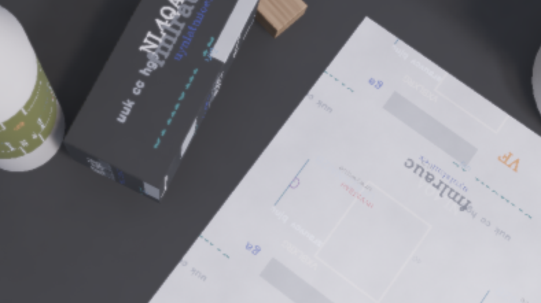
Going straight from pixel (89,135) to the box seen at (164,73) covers 5.7 cm.
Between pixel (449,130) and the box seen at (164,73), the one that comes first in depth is the box seen at (164,73).
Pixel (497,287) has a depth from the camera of 50.5 cm.
